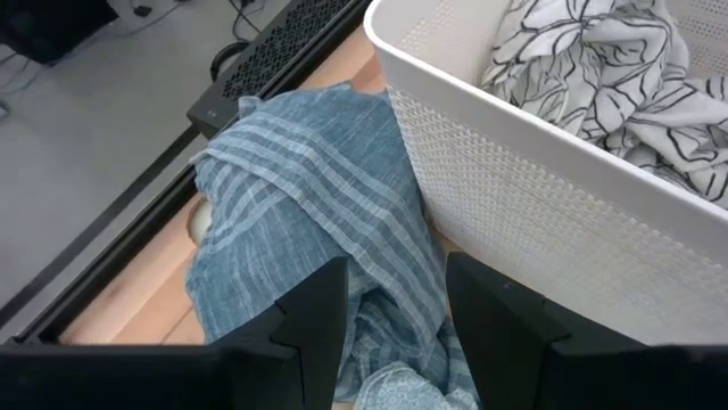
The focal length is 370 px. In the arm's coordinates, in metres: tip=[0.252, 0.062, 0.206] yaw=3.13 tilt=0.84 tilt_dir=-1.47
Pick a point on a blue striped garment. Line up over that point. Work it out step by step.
Blue striped garment: at (313, 195)
Where the gripper would land: (415, 350)
Gap right in the picture ≈ -0.060 m
Gap up in the picture ≈ 0.089 m
Picture right, in the arm's axes = (cos(yaw), sin(yaw)) = (cos(3.13), sin(3.13)) = (-1.000, 0.012)
Picture up, in the arm's axes = (-sin(yaw), cos(yaw)) = (-0.012, -1.000)
Move = gap right × picture right + gap up × picture up = -0.060 × (-1.000, 0.012) + 0.089 × (-0.012, -1.000) = (0.059, -0.090) m
New position = tip + move = (0.252, 0.062) + (0.059, -0.090) = (0.311, -0.028) m
Distance to move = √(0.059² + (-0.090)²) = 0.108 m
Lined up before the move (within 0.02 m)? 0.108 ≥ 0.02, so no
